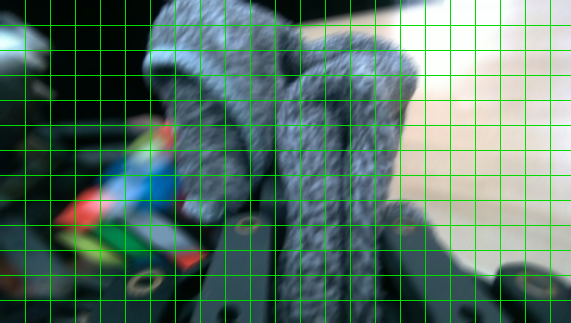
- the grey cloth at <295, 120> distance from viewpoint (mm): 78
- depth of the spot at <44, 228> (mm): 127
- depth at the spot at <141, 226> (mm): 126
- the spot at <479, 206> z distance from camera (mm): 190
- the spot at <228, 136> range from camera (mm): 93
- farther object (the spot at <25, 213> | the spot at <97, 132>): spot at <97, 132>
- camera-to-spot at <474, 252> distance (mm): 172
